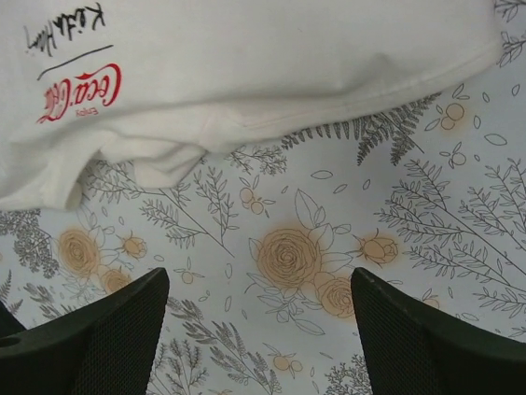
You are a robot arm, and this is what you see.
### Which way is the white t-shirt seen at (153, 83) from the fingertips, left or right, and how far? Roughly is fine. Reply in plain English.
2 in left, roughly.

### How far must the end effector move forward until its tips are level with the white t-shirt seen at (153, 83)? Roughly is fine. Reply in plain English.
4 in in the pointing direction.

